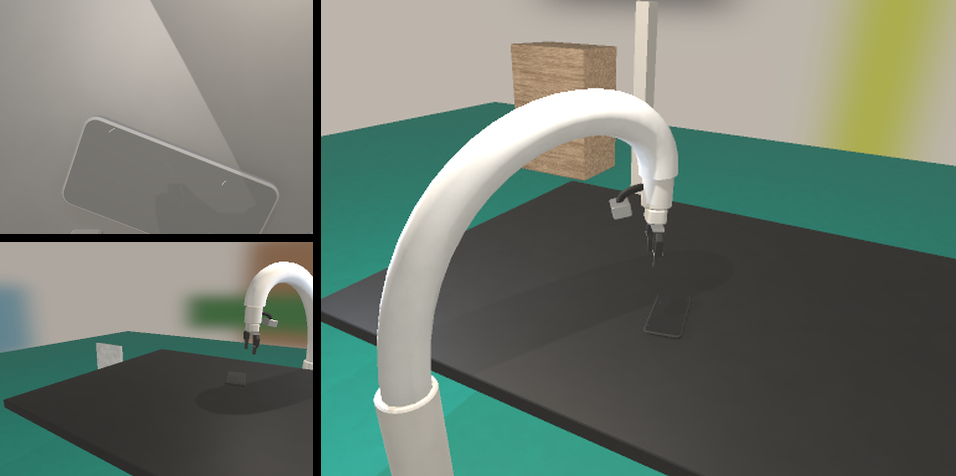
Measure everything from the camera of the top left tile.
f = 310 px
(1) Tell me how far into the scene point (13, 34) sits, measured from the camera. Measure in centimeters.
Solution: 22.1 cm, roughly.
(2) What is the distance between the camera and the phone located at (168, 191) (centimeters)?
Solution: About 21.9 cm from the camera.
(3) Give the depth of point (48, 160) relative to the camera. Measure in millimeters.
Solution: 235 mm.
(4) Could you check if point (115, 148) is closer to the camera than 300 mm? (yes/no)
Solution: Yes
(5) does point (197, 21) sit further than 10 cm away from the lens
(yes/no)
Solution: Yes
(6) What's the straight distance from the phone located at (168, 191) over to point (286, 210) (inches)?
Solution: I get 3.5 in.
